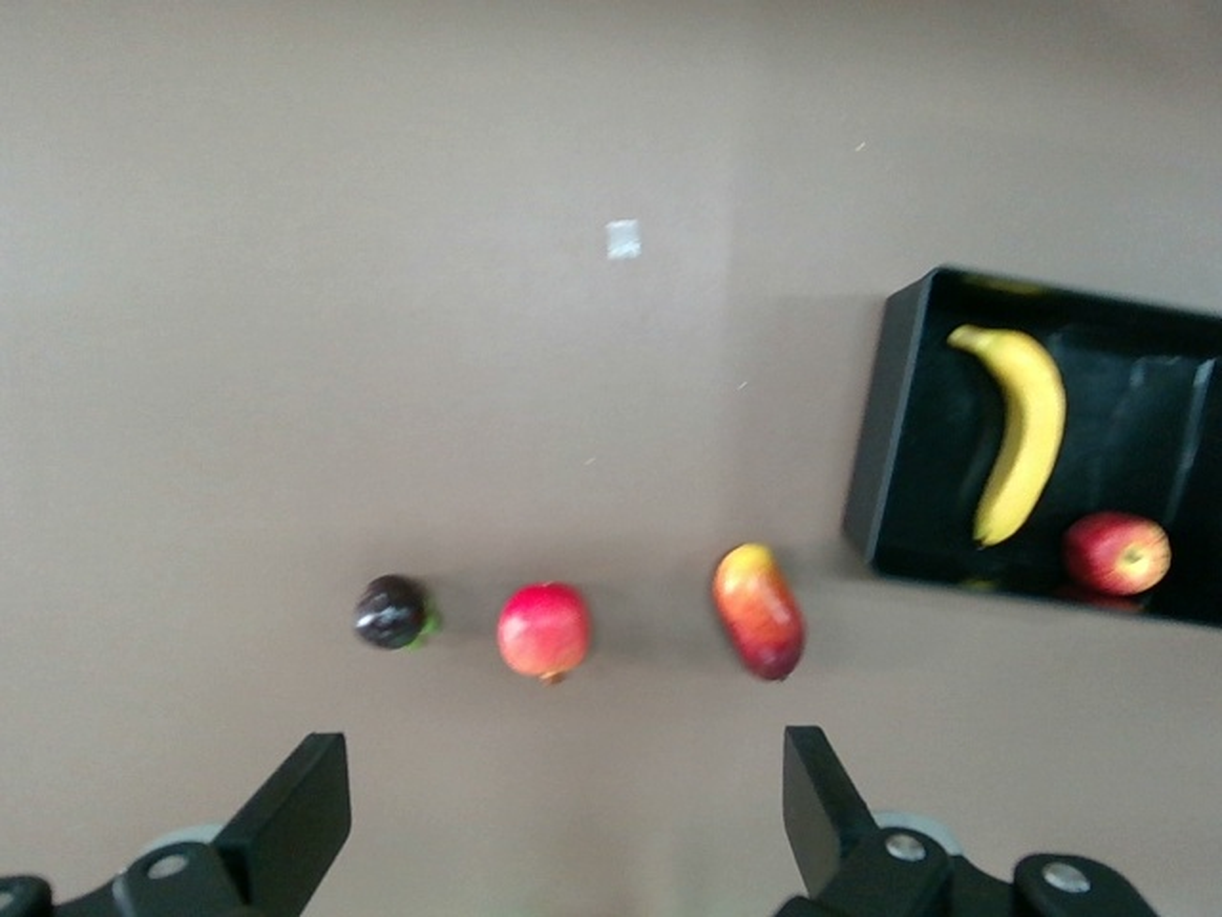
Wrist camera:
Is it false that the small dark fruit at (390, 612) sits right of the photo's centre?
yes

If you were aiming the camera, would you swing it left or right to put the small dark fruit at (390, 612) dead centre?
left

